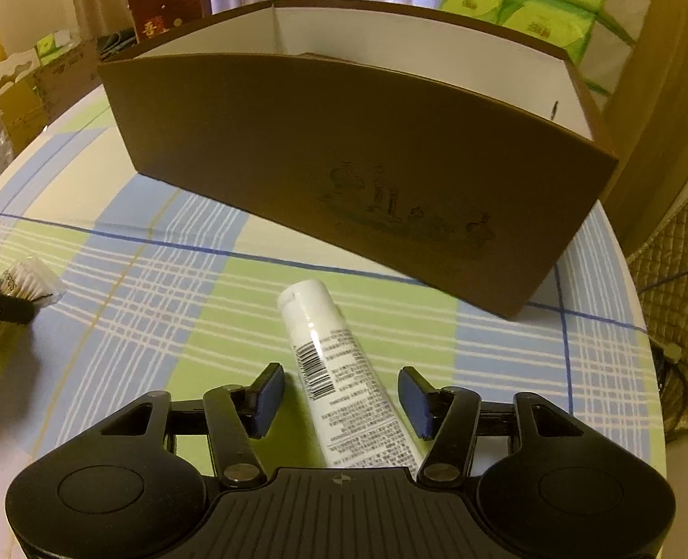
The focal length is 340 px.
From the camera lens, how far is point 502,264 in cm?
15.2

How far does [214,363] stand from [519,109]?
0.576 feet

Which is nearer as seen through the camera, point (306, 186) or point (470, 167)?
point (470, 167)

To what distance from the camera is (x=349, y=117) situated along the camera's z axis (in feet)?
0.43

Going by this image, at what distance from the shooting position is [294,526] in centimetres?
4.2

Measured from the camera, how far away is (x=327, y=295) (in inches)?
6.59

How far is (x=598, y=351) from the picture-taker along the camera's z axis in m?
0.17

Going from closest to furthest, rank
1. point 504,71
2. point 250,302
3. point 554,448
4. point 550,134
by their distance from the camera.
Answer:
point 554,448, point 550,134, point 250,302, point 504,71

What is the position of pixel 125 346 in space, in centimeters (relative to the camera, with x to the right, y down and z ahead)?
(-12.7, 3.8, 16.5)

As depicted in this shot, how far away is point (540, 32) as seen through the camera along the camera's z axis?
24.1cm

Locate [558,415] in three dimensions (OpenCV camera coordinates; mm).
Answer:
(56, 35, 71)

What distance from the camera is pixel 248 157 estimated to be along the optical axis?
180 millimetres

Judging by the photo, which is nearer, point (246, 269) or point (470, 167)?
point (470, 167)

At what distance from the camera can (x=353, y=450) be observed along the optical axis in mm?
107

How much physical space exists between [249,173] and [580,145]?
17.2 cm

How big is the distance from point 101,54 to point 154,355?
1.39m

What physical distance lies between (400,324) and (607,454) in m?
0.13

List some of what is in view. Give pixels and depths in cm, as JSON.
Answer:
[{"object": "white tube", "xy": [337, 368], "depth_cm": 14.0}]
